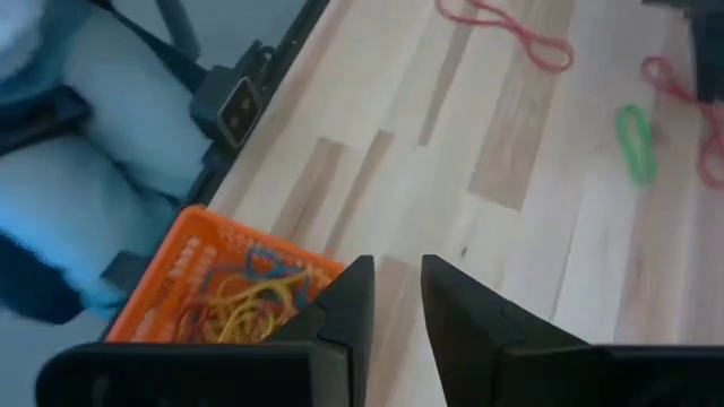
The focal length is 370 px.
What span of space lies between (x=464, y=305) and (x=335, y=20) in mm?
347

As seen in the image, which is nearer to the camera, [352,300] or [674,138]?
[352,300]

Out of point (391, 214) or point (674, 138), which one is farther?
point (674, 138)

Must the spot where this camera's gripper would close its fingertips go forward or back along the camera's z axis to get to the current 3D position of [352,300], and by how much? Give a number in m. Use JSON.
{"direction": "back", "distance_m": 0.034}

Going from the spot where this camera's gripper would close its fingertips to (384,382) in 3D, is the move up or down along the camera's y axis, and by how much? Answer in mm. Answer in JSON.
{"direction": "down", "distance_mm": 101}

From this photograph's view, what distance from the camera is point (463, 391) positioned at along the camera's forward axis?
2.95 inches

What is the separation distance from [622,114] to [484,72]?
0.129 meters

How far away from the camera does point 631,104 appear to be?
13.09 inches

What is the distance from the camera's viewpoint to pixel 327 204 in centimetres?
29.1

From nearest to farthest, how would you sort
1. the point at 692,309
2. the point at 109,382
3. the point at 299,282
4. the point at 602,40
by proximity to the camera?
the point at 109,382 < the point at 299,282 < the point at 692,309 < the point at 602,40

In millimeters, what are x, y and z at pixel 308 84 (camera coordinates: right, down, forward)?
(-49, -109, 328)

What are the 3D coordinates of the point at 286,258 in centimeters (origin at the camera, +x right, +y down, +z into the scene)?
(-4.8, 3.3, 23.3)

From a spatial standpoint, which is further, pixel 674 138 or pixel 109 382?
pixel 674 138

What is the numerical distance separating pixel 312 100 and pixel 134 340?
0.223 m

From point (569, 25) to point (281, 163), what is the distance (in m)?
0.314

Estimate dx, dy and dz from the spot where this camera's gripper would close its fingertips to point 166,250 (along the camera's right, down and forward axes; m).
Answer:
(-0.129, 0.008, 0.111)

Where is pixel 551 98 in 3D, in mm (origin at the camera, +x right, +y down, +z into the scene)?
(171, -98, 332)

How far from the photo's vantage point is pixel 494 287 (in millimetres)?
274

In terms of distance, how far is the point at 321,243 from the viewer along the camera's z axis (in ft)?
0.920

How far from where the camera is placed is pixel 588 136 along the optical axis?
1.051 ft

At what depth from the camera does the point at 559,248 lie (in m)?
0.286

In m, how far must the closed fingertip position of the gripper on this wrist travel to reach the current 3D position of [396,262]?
0.171

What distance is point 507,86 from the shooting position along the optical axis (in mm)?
335

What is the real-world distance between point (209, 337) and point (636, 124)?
392 mm

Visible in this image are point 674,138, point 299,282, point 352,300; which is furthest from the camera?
point 674,138

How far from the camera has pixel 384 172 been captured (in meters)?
0.302

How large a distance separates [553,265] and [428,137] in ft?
0.466
